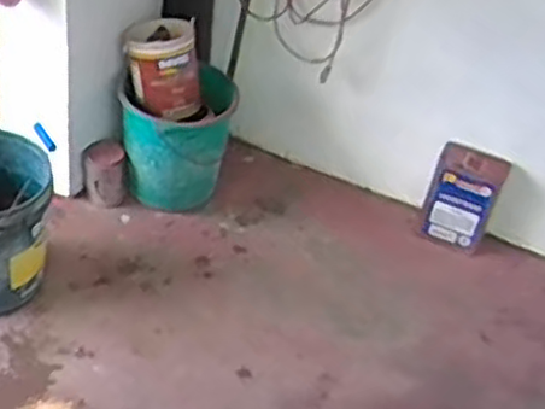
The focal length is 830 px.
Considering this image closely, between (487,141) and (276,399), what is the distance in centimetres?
114.1

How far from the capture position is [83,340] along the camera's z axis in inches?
71.40

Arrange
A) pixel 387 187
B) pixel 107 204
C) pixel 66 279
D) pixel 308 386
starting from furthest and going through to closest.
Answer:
pixel 387 187, pixel 107 204, pixel 66 279, pixel 308 386

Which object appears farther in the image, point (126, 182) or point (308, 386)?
point (126, 182)

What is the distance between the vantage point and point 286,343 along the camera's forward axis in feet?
6.256

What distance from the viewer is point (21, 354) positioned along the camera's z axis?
5.838 ft

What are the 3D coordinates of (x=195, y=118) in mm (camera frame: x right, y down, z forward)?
(-184, -205, 1989)

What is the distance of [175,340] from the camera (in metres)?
1.844

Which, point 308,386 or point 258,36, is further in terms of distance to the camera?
point 258,36

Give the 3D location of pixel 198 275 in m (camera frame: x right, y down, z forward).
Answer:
(-0.185, 0.178, 2.063)

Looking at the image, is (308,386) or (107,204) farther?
(107,204)

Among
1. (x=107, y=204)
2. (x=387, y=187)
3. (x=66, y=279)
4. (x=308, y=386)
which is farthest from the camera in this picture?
(x=387, y=187)

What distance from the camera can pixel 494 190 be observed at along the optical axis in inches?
87.80

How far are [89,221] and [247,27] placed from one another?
73.0 centimetres

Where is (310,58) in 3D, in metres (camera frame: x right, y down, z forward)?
(0.103, -0.405, 2.348)

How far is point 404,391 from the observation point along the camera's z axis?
1.861 metres

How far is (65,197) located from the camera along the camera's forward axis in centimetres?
216.8

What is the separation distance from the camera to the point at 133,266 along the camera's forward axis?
204.5cm

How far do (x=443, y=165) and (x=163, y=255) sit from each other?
2.478 feet

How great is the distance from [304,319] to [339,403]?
259 mm

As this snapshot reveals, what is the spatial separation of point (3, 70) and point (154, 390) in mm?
876

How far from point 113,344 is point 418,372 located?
2.263 ft

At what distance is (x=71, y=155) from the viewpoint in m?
2.157
